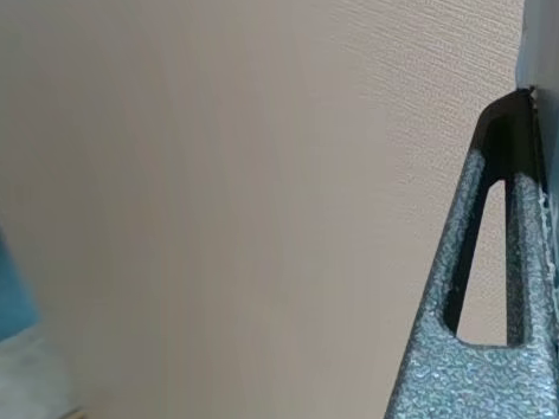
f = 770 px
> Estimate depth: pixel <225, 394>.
About 54.6 cm
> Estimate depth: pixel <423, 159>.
About 24.0 cm
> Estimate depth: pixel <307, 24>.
About 25.7 cm
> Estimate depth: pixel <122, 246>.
About 57.3 cm
